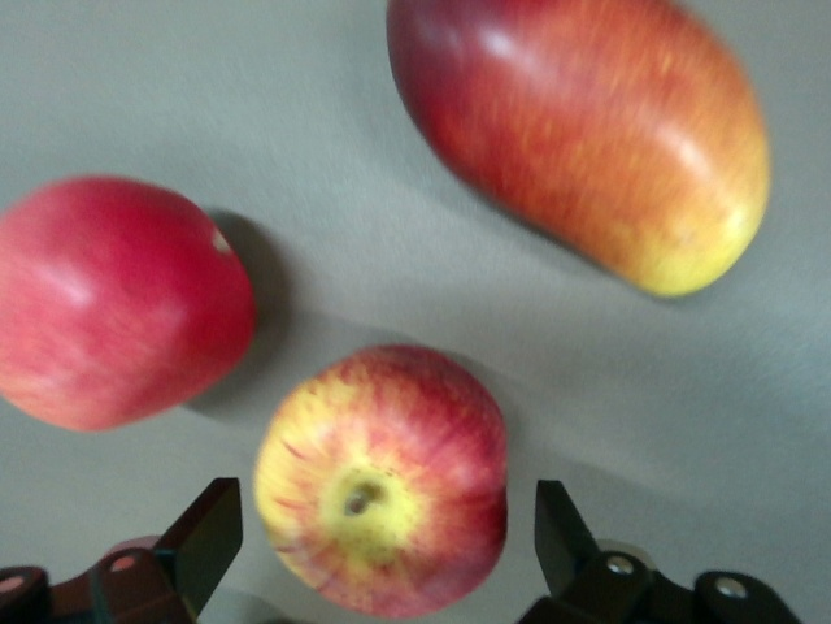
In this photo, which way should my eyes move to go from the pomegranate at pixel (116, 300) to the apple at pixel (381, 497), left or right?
Right
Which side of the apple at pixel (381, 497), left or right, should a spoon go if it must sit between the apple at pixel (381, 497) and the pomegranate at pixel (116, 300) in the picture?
Left
